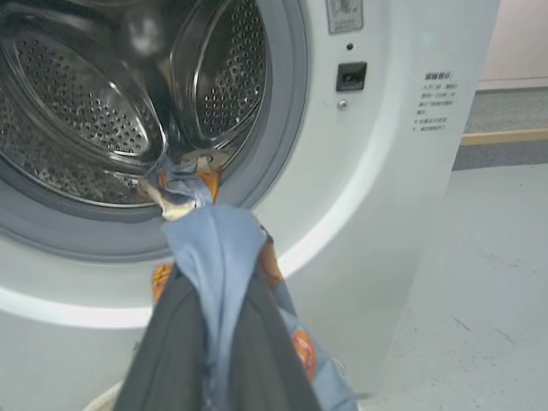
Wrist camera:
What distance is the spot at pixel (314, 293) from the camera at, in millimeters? 396 millimeters.
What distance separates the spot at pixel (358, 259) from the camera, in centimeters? Depth: 37.6 centimeters.
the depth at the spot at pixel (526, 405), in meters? Looks like 0.584 meters.
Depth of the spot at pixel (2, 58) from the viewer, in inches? The spot at pixel (2, 58) sits about 19.2 inches away.
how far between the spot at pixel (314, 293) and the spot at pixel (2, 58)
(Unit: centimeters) It comes to 58.4 centimeters.
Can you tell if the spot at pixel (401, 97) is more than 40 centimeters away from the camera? no
